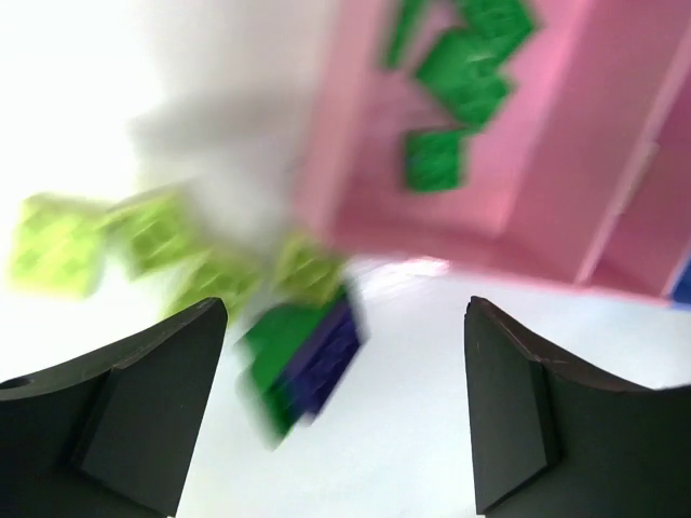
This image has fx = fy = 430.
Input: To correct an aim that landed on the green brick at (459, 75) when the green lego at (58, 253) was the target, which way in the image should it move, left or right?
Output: Left
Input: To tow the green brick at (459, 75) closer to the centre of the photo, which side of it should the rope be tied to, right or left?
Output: Left
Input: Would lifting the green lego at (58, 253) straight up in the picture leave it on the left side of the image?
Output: Yes
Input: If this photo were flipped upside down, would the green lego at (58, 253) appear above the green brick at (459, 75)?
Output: Yes
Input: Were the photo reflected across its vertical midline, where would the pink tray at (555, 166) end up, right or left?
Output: Left
